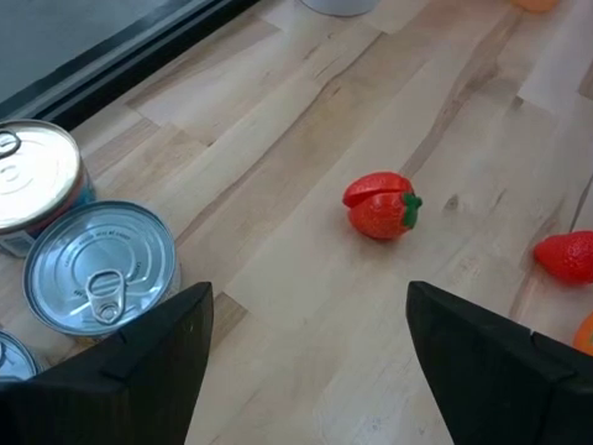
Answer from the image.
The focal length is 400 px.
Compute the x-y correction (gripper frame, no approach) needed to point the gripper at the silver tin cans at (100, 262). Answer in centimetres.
The in-plane displacement from the gripper axis to the silver tin cans at (100, 262) amounts to 11.3 centimetres to the left and 4.4 centimetres down.
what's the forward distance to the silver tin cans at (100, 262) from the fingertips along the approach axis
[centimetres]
Projected onto the approach axis, the distance from the fingertips to the silver tin cans at (100, 262) comes to 11.4 centimetres.
